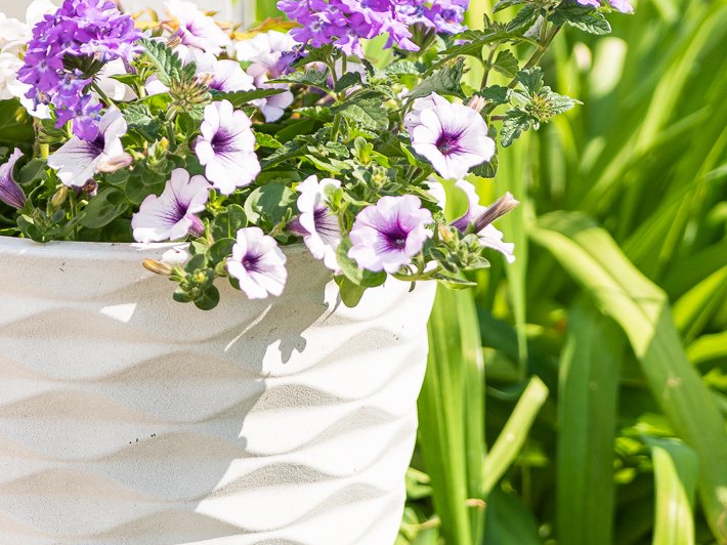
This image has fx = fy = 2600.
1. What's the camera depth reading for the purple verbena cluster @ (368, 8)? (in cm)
149 cm.
